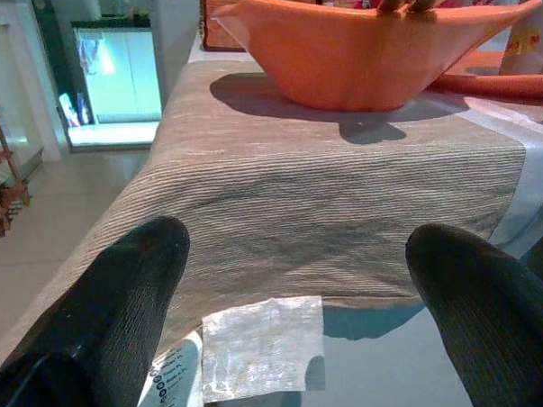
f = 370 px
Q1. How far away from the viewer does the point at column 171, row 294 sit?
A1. 3.7 inches

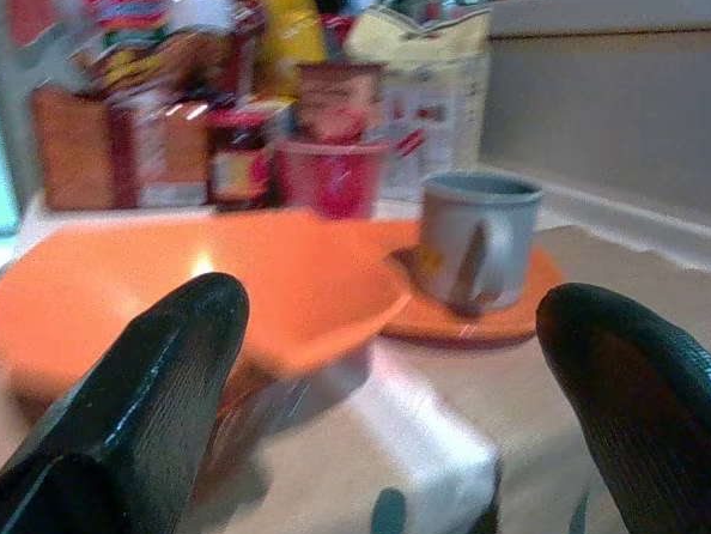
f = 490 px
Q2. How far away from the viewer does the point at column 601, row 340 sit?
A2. 3.1 inches

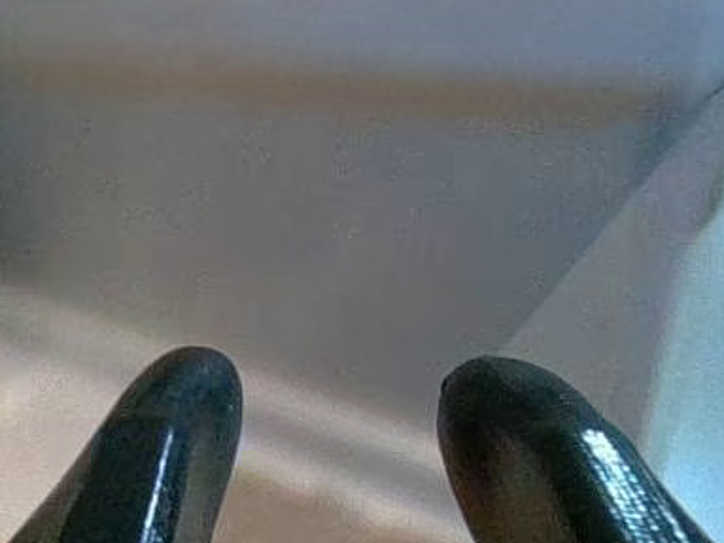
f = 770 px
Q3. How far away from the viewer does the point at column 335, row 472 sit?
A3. 14.8 inches

